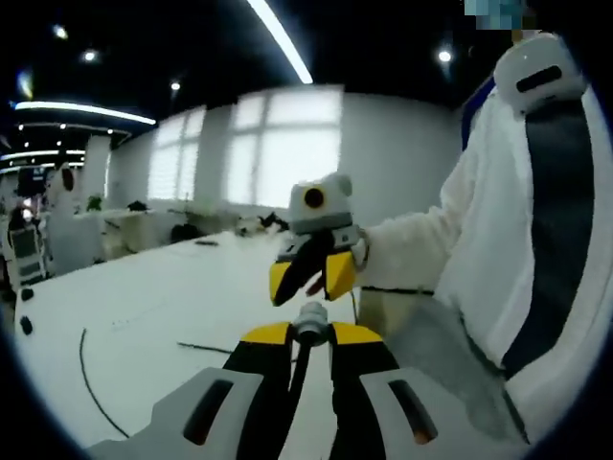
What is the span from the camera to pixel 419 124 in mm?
2004

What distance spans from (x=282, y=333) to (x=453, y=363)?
22.3 cm

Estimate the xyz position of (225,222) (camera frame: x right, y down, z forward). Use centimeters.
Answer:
(-102.7, -10.5, 234.4)

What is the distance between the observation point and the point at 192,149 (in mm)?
2793

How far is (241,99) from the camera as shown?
2490 mm

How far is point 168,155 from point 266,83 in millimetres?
2230

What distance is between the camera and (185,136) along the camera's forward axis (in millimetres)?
2799

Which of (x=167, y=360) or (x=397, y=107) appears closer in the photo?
(x=167, y=360)

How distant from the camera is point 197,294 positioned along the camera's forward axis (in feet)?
2.02

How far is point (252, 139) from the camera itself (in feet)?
8.38

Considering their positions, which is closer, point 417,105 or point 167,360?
point 167,360

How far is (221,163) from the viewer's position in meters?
2.71

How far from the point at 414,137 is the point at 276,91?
6.477ft

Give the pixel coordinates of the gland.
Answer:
[308, 323]

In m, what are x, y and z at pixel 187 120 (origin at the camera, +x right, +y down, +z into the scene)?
(-2.187, -1.994, 2.749)

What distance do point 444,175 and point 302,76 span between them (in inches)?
81.89

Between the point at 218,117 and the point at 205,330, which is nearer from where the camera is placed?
the point at 205,330

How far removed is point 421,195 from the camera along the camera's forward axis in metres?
2.15
